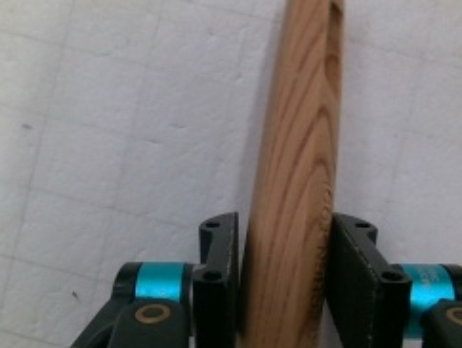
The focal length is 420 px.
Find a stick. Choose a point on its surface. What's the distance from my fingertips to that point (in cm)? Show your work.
Where the fingertips would meet: at (279, 257), depth ~ 11.4 cm
Stick: at (289, 173), depth ~ 8.6 cm
Ahead = object depth - fingertip depth = 8.6 - 11.4 = -2.8 cm
Right of the fingertips ~ 0.0 cm
Down from the fingertips ~ -1.9 cm
Distance = sqrt(ahead**2 + right**2 + down**2) = sqrt((-2.8)**2 + 0.0**2 + (-1.9)**2) = 3.4 cm
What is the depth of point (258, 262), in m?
0.087
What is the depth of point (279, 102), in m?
0.088
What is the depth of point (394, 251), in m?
0.110
